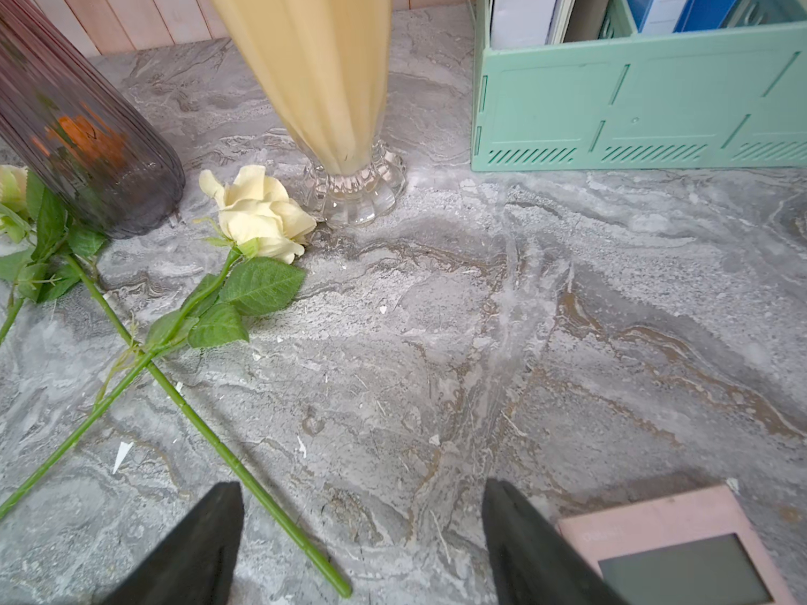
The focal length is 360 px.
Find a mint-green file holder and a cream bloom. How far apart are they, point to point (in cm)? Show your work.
Mint-green file holder: at (787, 92), depth ≈ 20.8 cm
Cream bloom: at (258, 213), depth ≈ 25.2 cm
Offset in the image plane ≈ 32.5 cm
Depth offset = 25.2 − 20.8 = 4.4 cm
Distance = √(offset in the image plane² + depth offset²) = √(32.5² + 4.4²) = 32.8 cm
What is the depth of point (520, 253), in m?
0.257
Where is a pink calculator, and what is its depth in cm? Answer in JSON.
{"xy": [680, 554], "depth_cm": 15.7}
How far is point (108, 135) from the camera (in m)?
0.277
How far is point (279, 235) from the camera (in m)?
0.252
